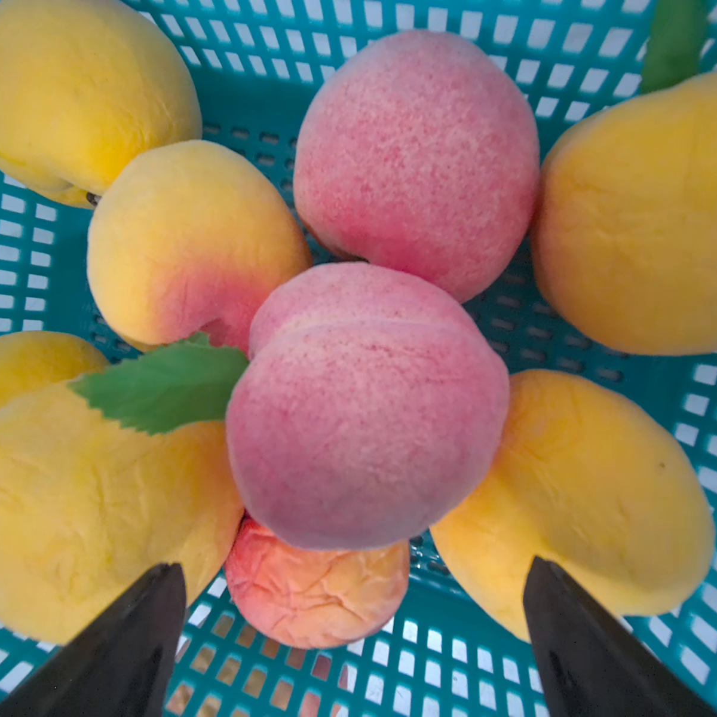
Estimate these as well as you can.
### Required end-effector translation to the pink peach at (x=368, y=415)? Use centimeters.
0.3 to the right / 4.0 up / 0.8 forward

